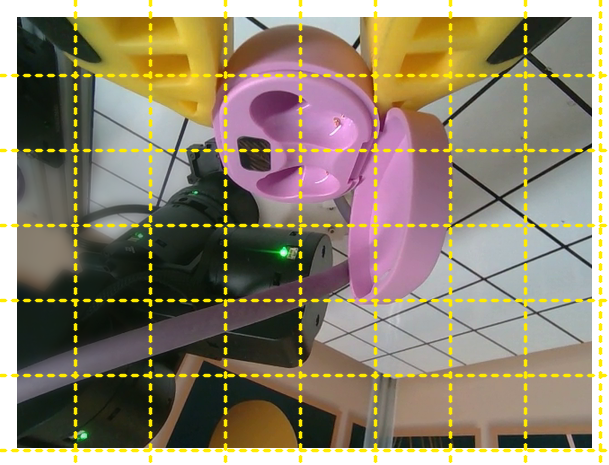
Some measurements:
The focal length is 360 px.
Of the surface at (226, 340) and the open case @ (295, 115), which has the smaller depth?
The open case @ (295, 115) is closer to the camera.
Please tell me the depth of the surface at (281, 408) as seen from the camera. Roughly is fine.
Roughly 71 centimeters.
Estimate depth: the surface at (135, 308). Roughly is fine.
About 17 centimeters.
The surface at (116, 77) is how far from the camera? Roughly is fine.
It's roughly 7 centimeters from the lens.
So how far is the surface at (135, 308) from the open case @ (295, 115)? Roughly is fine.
14 centimeters
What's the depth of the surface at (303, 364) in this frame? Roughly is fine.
It's roughly 77 centimeters from the lens.
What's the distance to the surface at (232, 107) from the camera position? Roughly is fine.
Its depth is about 8 centimeters.
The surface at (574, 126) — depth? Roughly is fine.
It's 28 centimeters away.
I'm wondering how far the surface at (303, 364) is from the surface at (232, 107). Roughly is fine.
76 centimeters
